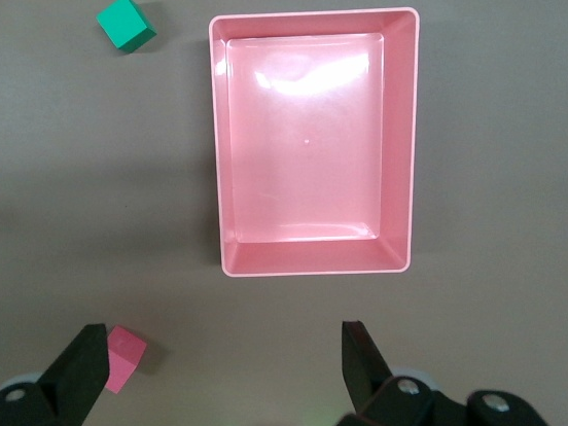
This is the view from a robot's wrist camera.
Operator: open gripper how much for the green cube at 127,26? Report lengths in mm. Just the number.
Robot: 52
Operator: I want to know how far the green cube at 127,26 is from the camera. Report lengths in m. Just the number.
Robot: 0.504
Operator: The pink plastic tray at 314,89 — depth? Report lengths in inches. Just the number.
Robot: 22.0
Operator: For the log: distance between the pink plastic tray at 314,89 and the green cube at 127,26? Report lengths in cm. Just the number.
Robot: 26.1
